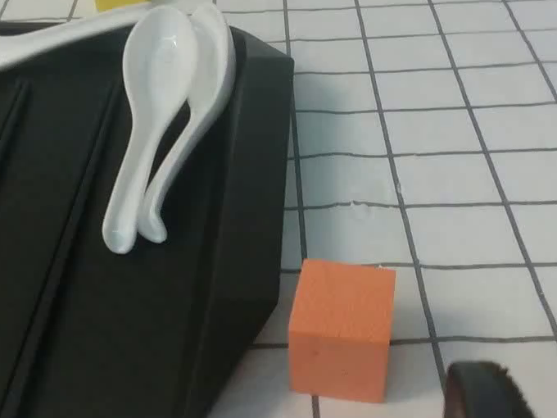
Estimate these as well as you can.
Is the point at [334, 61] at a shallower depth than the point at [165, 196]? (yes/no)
no
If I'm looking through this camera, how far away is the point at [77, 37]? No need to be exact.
about 369mm
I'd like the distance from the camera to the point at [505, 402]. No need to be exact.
about 100mm
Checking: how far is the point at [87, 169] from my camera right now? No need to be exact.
about 321mm
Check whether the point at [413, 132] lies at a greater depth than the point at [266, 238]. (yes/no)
yes
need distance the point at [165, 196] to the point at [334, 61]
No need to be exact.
about 134mm
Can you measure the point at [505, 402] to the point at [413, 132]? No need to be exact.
about 251mm
